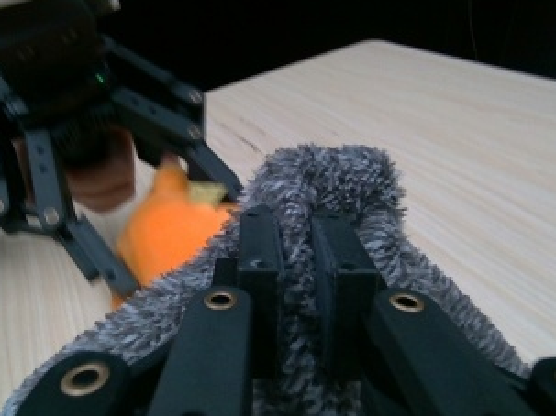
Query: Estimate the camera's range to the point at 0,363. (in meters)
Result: about 0.232 meters
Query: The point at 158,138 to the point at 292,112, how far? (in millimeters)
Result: about 311 millimeters
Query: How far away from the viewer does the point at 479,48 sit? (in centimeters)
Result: about 146.1 centimeters
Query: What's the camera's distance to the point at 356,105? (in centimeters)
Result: about 47.9 centimeters
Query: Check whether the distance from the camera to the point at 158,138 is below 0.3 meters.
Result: yes
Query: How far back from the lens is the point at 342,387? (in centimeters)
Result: about 8.0 centimeters
